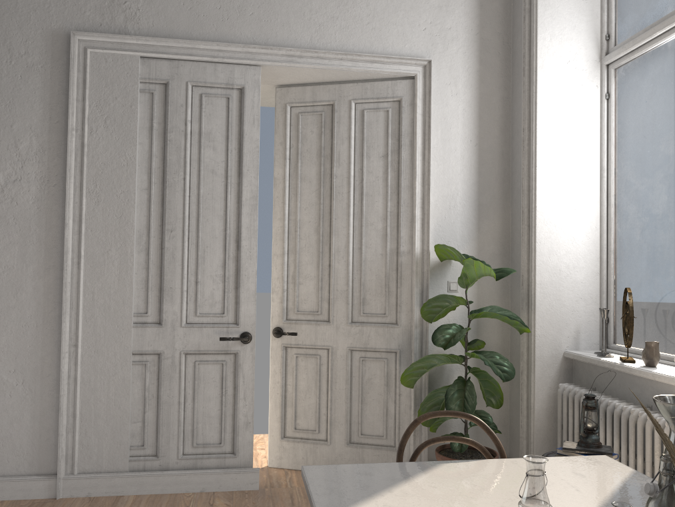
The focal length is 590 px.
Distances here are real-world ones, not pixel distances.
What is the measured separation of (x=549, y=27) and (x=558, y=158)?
87 cm

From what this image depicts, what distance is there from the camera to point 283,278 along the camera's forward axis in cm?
433

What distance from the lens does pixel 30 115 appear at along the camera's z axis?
373cm

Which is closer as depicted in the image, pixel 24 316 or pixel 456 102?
pixel 24 316

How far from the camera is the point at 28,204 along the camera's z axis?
12.2 feet

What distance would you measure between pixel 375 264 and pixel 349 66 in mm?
1385

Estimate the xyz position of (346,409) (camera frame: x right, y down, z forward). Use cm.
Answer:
(6, 110, 418)

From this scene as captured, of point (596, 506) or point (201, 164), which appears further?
point (201, 164)

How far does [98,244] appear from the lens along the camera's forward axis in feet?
12.4

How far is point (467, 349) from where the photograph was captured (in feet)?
13.1

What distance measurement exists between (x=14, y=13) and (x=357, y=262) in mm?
2735

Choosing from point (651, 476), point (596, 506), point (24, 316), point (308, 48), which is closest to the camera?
point (596, 506)

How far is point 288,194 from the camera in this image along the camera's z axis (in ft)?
14.3

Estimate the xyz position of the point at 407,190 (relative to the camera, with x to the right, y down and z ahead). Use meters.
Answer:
(0.49, -0.44, 4.14)

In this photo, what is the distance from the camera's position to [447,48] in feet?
13.8

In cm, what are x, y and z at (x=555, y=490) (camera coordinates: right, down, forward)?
(65, 71, 176)

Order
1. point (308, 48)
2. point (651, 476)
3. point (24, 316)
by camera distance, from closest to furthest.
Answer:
1. point (651, 476)
2. point (24, 316)
3. point (308, 48)

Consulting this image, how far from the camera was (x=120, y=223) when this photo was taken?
12.5 ft

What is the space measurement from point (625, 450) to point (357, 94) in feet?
9.26

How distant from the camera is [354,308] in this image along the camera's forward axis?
422 cm

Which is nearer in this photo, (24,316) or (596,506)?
(596,506)

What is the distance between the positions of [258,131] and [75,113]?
116 cm

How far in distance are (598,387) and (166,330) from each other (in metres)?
2.74
